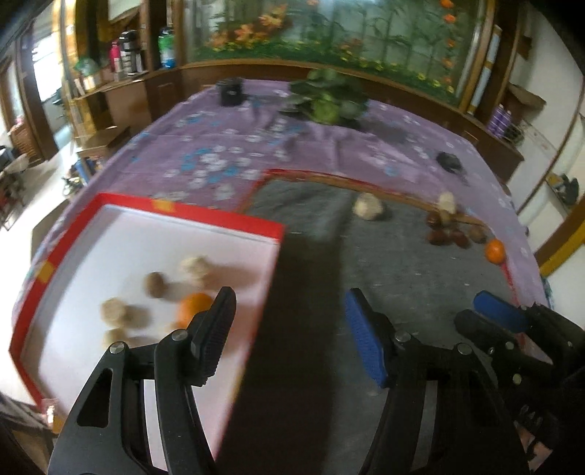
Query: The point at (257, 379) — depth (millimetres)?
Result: approximately 144 millimetres
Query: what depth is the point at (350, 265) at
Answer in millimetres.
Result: approximately 214 millimetres
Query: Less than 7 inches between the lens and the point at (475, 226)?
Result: nope
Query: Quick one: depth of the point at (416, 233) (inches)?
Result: approximately 9.8 inches
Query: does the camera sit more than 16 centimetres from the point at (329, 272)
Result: yep
